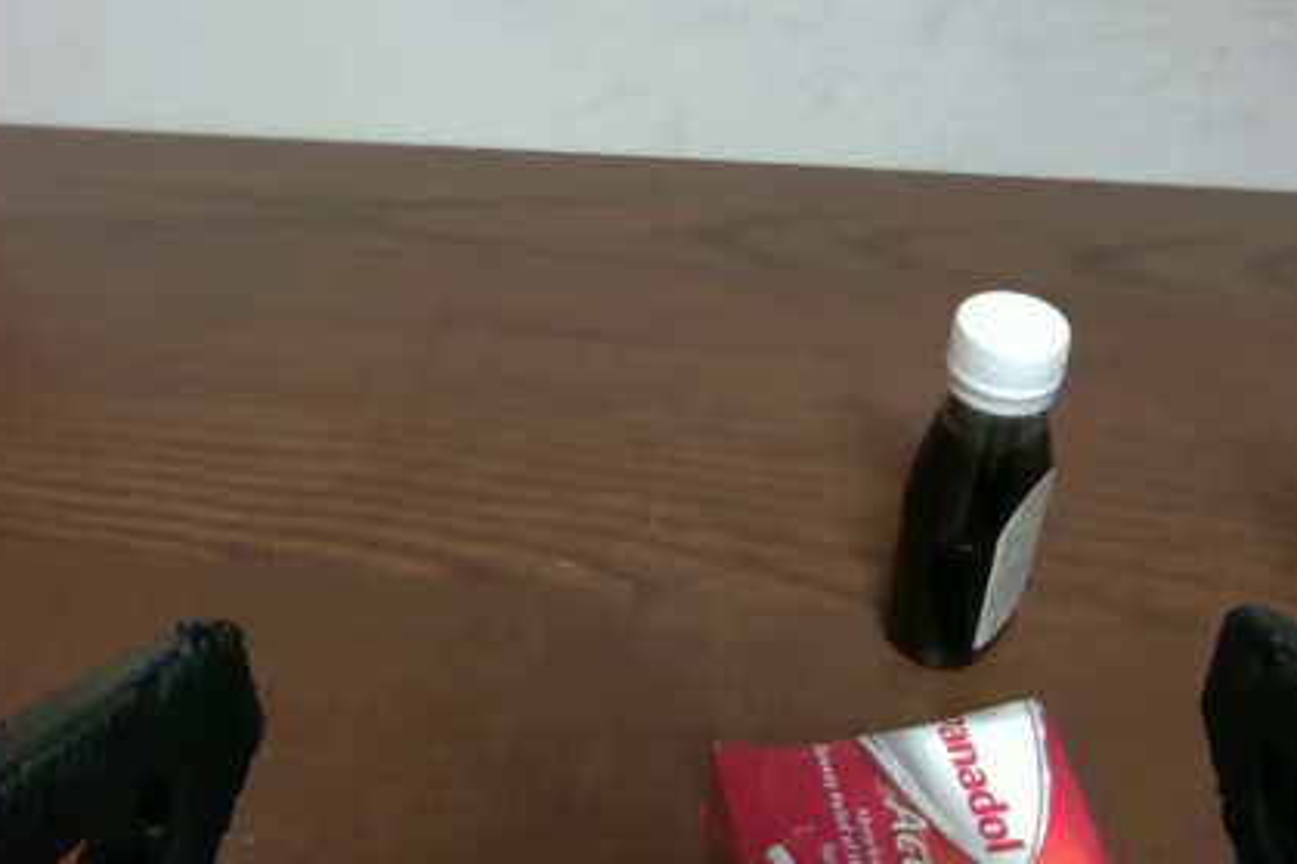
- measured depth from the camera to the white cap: 25.3 centimetres
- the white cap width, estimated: 3.0 centimetres
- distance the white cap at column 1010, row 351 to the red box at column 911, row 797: 10.8 centimetres
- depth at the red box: 22.8 centimetres
